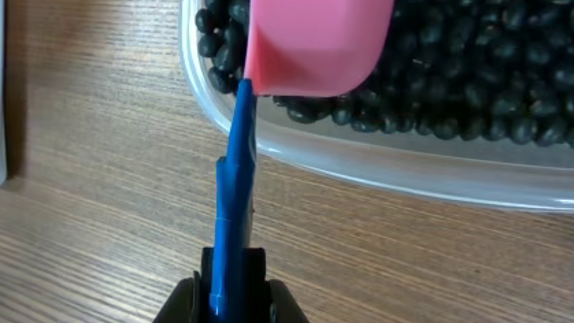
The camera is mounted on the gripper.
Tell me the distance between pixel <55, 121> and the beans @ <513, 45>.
0.248 metres
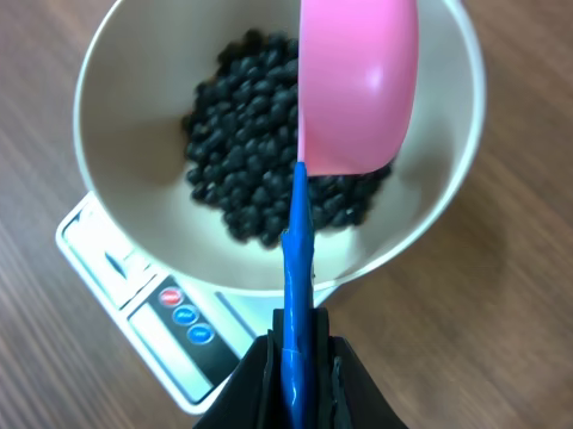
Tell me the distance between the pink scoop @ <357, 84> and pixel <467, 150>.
0.056 metres
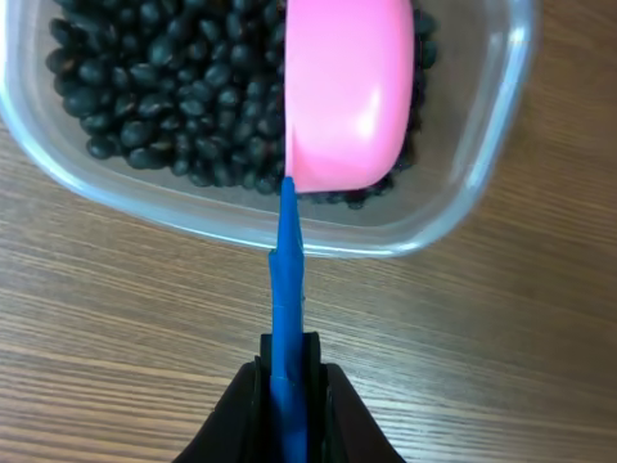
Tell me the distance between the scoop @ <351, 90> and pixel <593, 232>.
0.216 metres
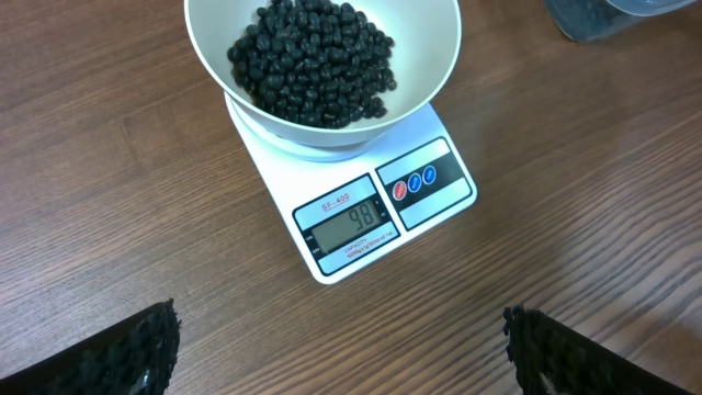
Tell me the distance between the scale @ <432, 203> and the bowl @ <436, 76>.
0.102 metres
